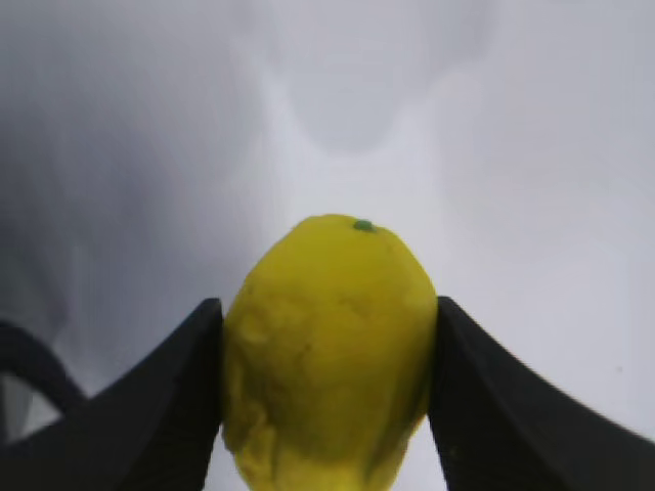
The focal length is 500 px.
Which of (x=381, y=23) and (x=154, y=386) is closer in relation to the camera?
(x=154, y=386)

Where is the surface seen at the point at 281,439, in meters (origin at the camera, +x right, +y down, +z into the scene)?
(-0.009, 0.041, 0.098)

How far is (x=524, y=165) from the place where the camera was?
0.20 meters

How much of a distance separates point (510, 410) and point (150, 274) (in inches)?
7.80

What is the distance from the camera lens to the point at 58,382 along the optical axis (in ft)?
0.66

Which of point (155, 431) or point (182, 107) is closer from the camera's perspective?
point (155, 431)

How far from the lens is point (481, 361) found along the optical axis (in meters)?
0.09

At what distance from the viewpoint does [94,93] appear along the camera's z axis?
0.22 metres

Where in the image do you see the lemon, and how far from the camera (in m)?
[322,389], 0.095 m

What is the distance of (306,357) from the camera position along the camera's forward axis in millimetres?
94

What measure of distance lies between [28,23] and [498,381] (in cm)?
24.0

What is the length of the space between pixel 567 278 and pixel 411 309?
12.7 centimetres

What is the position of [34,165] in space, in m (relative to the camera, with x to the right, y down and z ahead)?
(-0.138, -0.029, 0.236)

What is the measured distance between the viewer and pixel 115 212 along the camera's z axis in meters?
0.23

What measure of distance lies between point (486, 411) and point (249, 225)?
0.523ft

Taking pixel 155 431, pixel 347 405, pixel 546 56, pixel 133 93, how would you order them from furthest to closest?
pixel 133 93 > pixel 546 56 > pixel 347 405 > pixel 155 431

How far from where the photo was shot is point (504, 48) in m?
0.19

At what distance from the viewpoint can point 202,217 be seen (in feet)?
0.74
